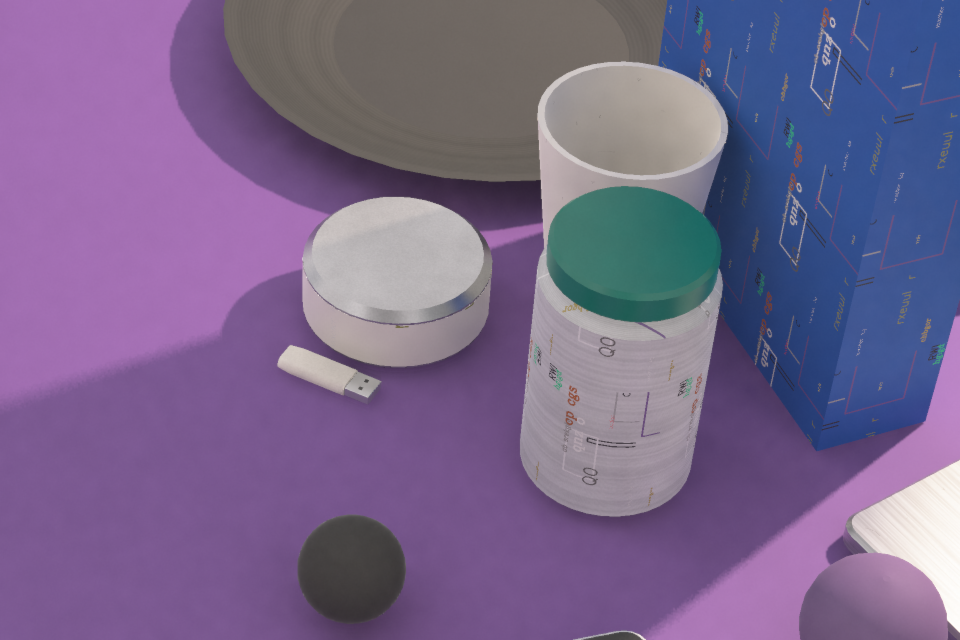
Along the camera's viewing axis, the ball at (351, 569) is 83.7 cm out.
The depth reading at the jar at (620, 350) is 84.2 cm.
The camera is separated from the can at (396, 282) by 96.1 cm.
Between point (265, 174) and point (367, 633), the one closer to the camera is point (367, 633).
